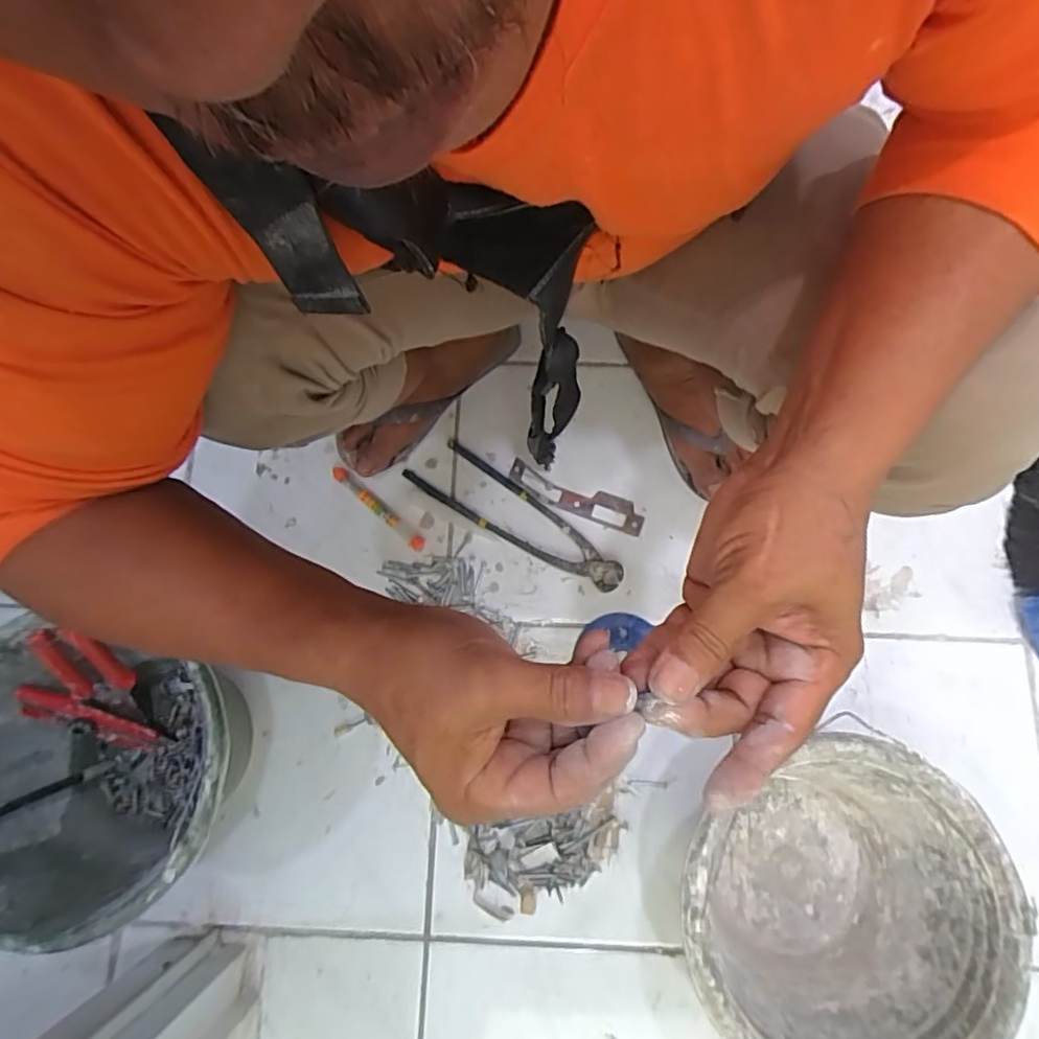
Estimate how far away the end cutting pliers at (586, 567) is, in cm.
70.0
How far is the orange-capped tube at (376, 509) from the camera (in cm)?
69.6
